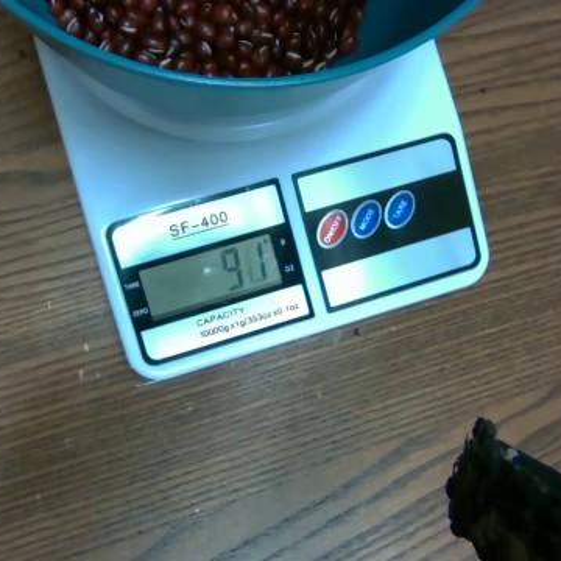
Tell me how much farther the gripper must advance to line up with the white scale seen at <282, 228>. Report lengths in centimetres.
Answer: 11.4
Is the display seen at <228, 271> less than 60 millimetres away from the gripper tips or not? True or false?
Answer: false
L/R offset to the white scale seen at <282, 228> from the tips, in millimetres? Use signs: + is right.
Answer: +22
